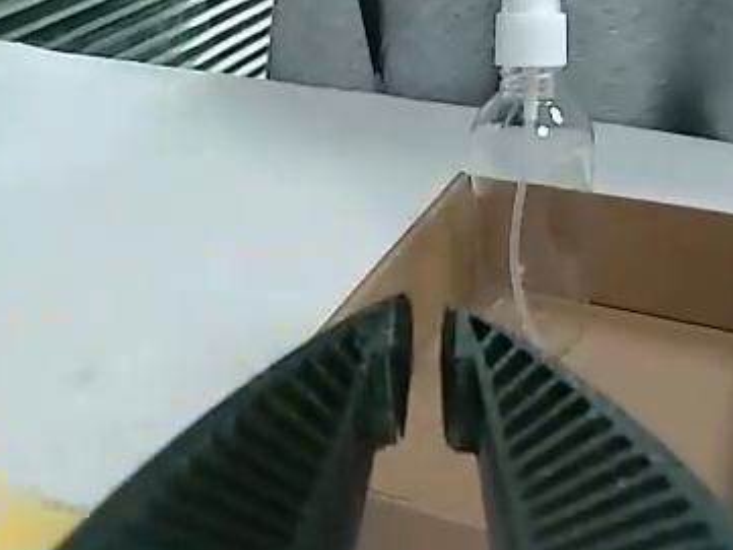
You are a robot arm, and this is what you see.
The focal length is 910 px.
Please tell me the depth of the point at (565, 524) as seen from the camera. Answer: Approximately 9.2cm.
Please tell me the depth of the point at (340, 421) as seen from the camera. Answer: Approximately 11.0cm.
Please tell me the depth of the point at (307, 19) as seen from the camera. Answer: Approximately 53.7cm.
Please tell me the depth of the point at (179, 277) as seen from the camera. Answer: Approximately 40.3cm.
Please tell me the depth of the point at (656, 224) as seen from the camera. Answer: Approximately 32.1cm.
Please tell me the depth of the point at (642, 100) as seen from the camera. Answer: Approximately 49.4cm.
